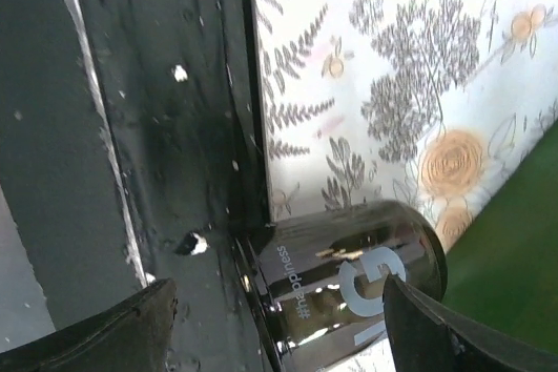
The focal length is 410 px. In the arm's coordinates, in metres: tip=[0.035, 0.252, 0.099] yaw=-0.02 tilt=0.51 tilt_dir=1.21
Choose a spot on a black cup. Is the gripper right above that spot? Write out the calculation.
Black cup: at (314, 271)
Spot straight below the gripper: (272, 269)
Error right in the picture ≈ 0.017 m
Error up in the picture ≈ -0.003 m
Picture right, in the arm's axes = (cos(yaw), sin(yaw)) = (cos(-0.02), sin(-0.02)) = (1.000, -0.020)
Picture up, in the arm's axes = (-sin(yaw), cos(yaw)) = (0.020, 1.000)
Move = error right × picture right + error up × picture up = 0.017 × (1.000, -0.020) + (-0.003) × (0.020, 1.000) = (0.017, -0.003) m
Target = tip + move = (0.035, 0.252) + (0.017, -0.003) = (0.052, 0.249) m
Length of the move = √(0.017² + (-0.003)²) = 0.017 m
Lined up (within 0.02 m)? 0.017 < 0.02, so yes
